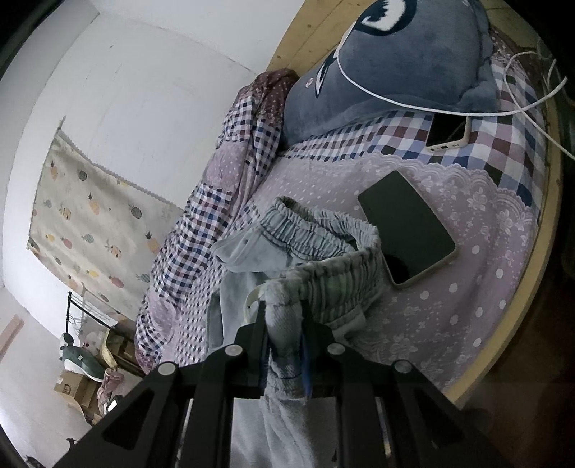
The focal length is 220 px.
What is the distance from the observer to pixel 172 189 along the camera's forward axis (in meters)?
1.333

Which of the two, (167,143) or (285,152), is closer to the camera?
(285,152)

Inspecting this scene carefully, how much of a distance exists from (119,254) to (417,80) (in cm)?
185.8

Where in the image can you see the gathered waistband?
[323,234]

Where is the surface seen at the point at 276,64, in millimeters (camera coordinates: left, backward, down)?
(41, -854, -953)

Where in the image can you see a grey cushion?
(395,61)

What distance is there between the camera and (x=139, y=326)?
1.133m

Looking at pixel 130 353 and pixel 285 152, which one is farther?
pixel 130 353

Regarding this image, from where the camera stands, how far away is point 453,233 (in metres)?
0.177

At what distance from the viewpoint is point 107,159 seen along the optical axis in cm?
111.6

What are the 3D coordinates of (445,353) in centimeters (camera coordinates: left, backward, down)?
(-13.9, -13.9, 8.9)

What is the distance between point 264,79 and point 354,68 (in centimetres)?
76.0

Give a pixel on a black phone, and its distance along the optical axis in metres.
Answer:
(406,226), 0.225 metres

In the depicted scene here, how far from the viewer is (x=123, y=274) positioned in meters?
1.401

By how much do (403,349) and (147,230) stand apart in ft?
5.380

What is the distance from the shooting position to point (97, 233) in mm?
1252

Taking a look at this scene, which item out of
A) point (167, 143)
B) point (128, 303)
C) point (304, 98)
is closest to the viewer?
point (304, 98)

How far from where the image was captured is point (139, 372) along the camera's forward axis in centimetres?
136.8

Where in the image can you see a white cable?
(522, 109)

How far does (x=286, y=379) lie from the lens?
0.331 ft

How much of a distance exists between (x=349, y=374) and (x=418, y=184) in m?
0.266
